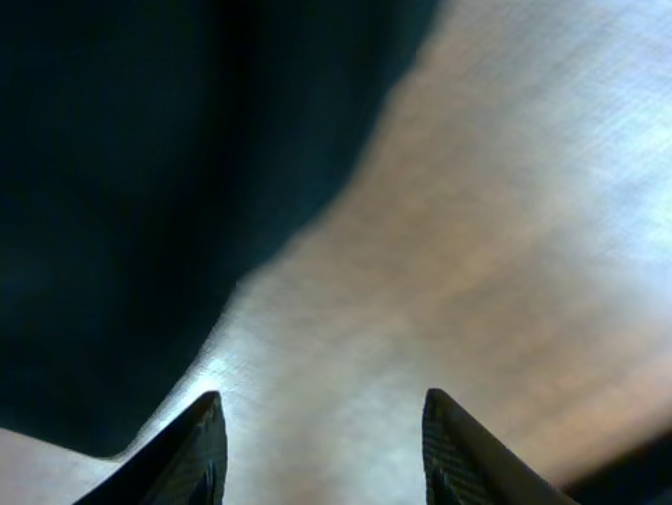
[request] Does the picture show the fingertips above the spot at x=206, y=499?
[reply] Yes.
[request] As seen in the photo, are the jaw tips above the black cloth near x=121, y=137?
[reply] No.
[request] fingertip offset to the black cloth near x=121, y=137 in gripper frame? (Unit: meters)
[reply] 0.04 metres left, 0.05 metres up and 0.03 metres forward from the fingertips.
